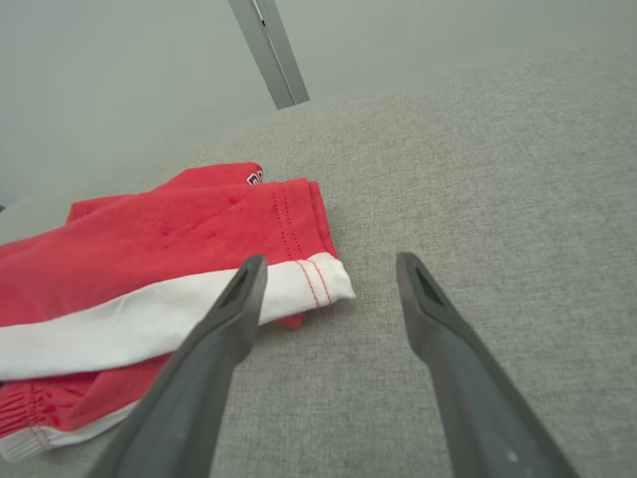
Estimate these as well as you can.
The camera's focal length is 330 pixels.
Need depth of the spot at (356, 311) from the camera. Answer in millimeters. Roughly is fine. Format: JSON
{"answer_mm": 146}
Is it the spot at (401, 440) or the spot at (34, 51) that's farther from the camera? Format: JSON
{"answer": "spot at (34, 51)"}
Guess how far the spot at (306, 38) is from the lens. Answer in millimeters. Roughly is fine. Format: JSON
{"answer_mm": 567}
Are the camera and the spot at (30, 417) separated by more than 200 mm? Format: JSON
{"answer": false}
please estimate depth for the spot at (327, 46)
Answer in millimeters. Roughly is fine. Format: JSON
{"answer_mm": 572}
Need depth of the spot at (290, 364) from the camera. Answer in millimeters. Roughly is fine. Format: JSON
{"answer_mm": 141}
